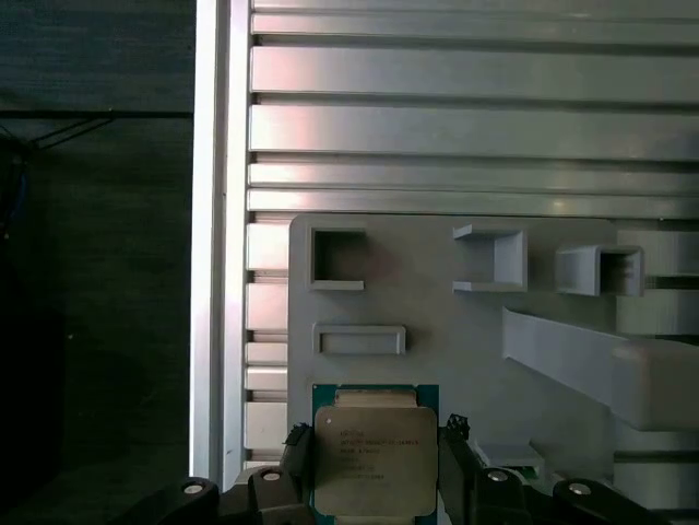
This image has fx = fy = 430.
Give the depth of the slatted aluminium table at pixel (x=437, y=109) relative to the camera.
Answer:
about 29.1 cm
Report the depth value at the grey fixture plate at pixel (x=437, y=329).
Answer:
about 28.4 cm
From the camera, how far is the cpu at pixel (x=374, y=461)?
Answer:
about 15.1 cm
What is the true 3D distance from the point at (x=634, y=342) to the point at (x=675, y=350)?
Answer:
about 1.2 cm
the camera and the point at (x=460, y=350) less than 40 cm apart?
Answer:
yep
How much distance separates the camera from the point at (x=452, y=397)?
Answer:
about 28.4 cm
